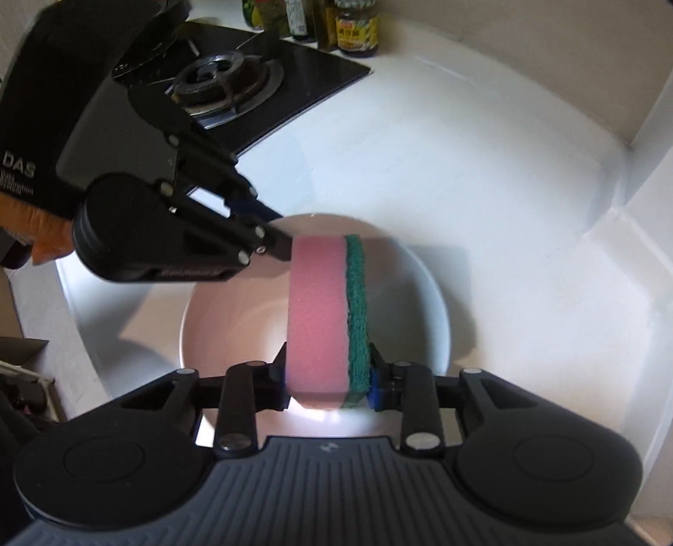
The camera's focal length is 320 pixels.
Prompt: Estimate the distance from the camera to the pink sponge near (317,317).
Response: From where the picture was taken, the pink sponge near (317,317) is about 10.3 cm away.

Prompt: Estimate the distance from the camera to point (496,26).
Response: From where the picture was taken, point (496,26) is about 28.7 cm away.

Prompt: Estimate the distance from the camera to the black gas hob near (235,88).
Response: From where the picture was taken, the black gas hob near (235,88) is about 40.5 cm away.

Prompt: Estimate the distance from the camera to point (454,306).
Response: From where the picture was taken, point (454,306) is about 26.2 cm away.

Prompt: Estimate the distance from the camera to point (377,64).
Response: From where the picture was taken, point (377,64) is about 44.1 cm away.

